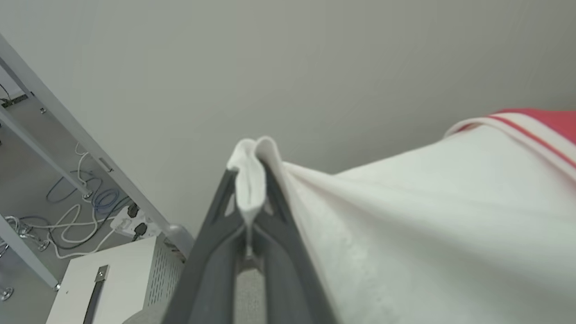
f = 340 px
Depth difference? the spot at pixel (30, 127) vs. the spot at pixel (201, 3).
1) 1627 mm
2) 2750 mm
1
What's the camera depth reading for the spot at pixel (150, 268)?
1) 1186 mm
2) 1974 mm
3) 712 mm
3
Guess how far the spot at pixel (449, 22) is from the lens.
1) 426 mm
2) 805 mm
1
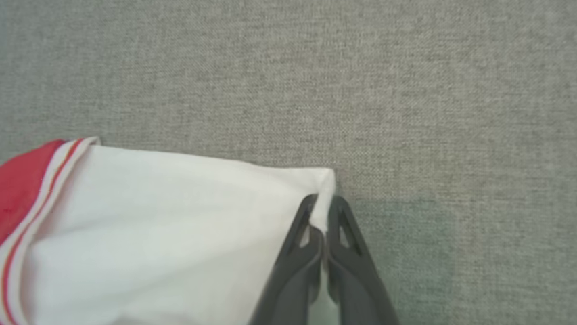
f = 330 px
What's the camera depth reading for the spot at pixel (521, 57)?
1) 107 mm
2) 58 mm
1
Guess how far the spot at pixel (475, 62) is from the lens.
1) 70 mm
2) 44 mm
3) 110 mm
3
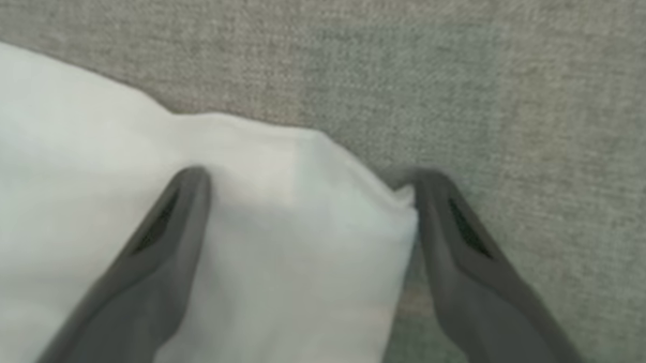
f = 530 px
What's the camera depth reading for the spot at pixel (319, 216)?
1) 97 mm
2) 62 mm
1
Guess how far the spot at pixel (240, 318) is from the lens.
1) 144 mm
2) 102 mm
2
